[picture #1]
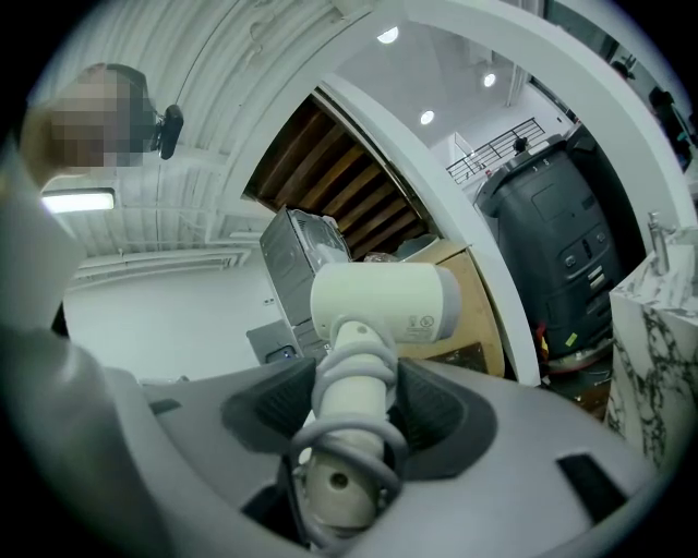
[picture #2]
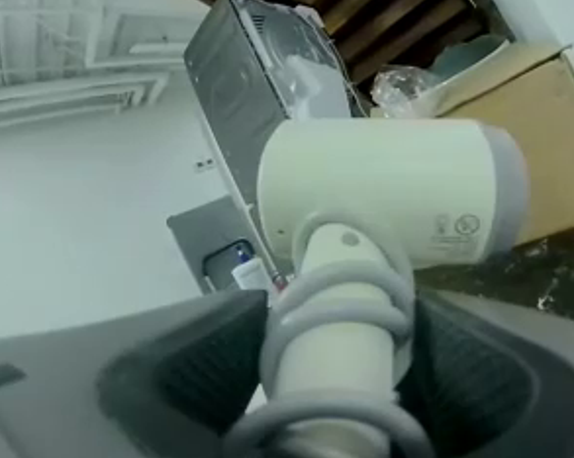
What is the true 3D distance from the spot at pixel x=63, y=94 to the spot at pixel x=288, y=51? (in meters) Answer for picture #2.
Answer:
1.98 m
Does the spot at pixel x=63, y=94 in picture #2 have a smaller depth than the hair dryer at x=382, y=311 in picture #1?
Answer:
no
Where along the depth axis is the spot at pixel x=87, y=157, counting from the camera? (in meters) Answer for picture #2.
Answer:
2.30 m
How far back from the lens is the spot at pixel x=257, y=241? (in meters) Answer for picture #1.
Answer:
2.35 m
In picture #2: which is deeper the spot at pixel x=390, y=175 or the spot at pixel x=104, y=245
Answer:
the spot at pixel x=104, y=245
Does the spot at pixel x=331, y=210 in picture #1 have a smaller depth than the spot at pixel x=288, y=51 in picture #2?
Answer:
no
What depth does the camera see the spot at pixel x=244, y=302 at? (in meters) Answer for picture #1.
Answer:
2.34 m
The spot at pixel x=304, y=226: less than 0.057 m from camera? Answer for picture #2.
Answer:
no
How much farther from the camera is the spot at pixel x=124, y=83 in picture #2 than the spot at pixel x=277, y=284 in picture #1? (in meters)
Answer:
0.96 m
